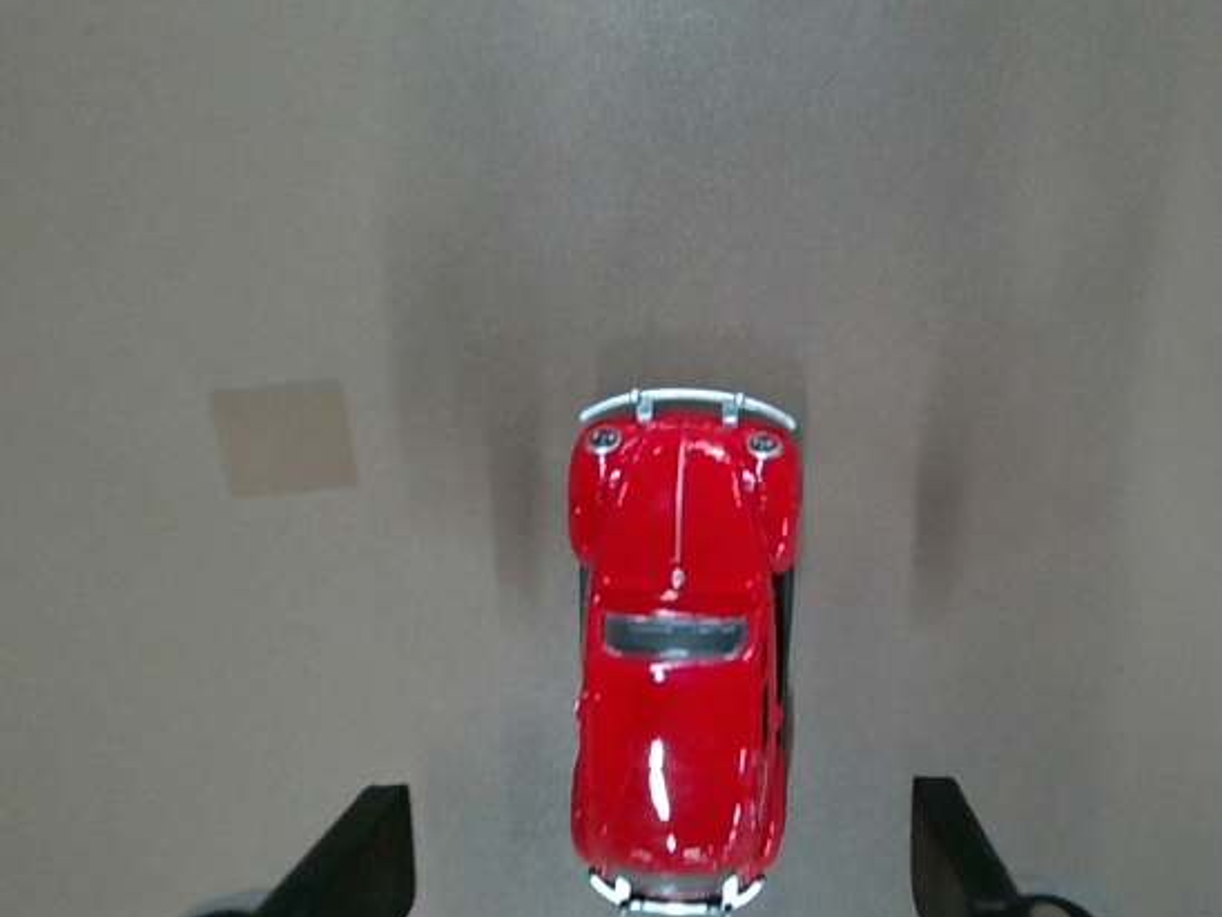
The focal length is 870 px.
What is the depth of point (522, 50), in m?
0.168
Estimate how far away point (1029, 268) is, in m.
0.175
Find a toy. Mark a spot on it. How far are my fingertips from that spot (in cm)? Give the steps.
Where the fingertips would meet: pixel (666, 800), depth ≈ 16.4 cm
Toy: pixel (685, 491), depth ≈ 15.7 cm
Forward = object depth − fingertip depth = 15.7 − 16.4 = -0.7 cm
Right of the fingertips ≈ 0.4 cm
Down from the fingertips ≈ -5.9 cm
Straight-line distance = √(forward² + right² + down²) = √((-0.7)² + 0.4² + (-5.9)²) = 6.0 cm
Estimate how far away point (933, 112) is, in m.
0.169
